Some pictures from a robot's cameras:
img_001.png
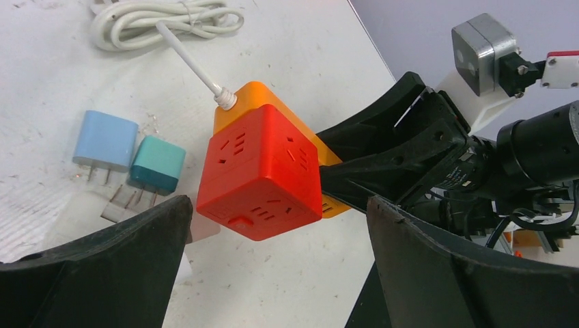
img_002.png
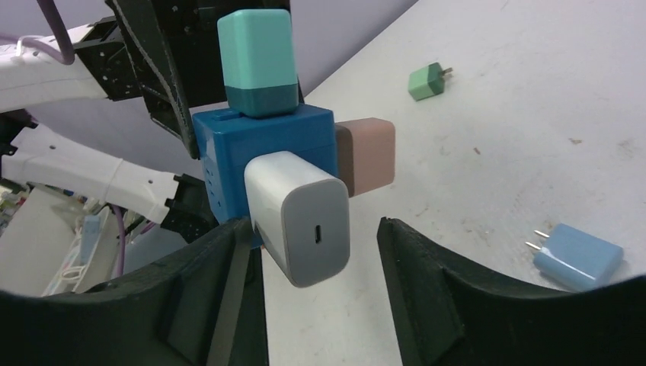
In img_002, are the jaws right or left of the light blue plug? Left
